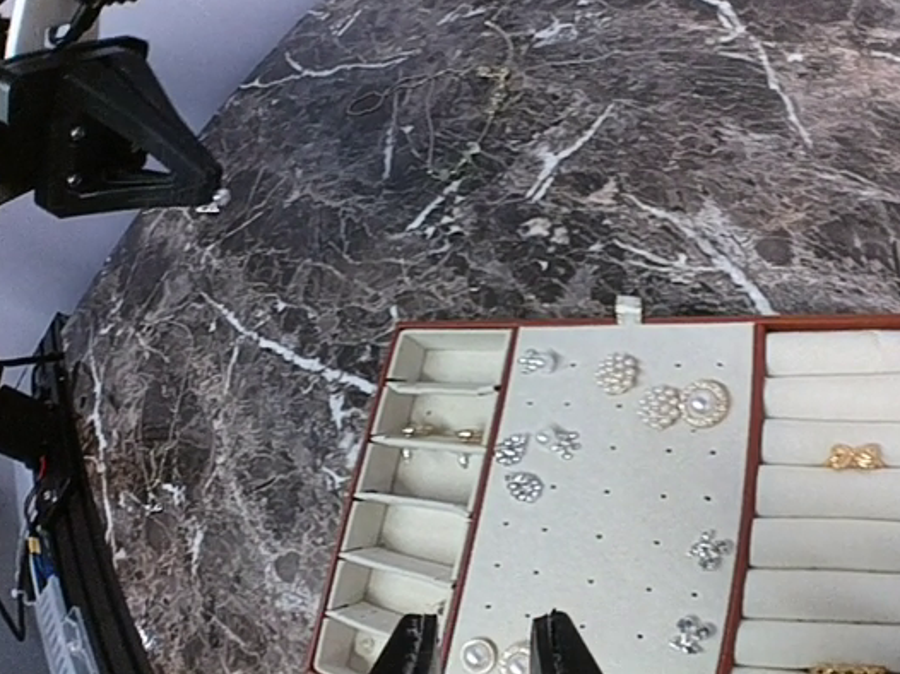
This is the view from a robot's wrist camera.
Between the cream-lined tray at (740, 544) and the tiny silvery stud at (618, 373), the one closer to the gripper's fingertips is the cream-lined tray.
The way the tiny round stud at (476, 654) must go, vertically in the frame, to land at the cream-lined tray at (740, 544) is up.
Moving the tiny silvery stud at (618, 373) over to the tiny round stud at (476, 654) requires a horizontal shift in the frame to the left.
